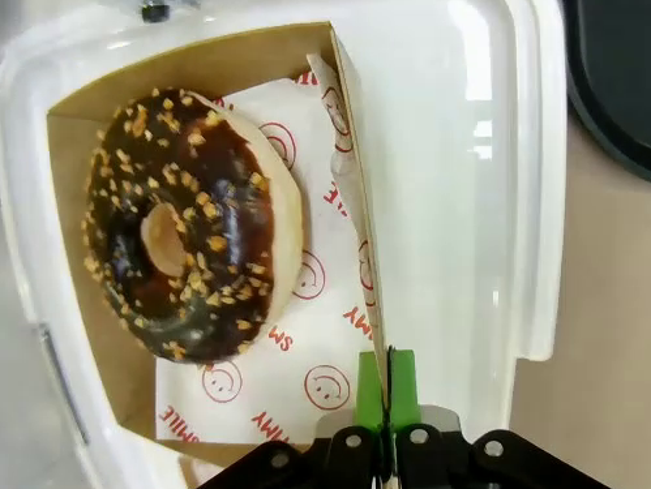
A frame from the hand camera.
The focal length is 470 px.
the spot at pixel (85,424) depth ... 11.8 inches
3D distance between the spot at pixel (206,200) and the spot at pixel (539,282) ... 5.2 inches
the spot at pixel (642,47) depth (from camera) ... 6.3 inches
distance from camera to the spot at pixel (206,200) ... 5.3 inches
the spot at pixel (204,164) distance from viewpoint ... 5.3 inches
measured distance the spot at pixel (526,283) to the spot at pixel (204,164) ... 5.3 inches
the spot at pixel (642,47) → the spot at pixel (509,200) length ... 3.7 inches
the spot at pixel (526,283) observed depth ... 7.2 inches
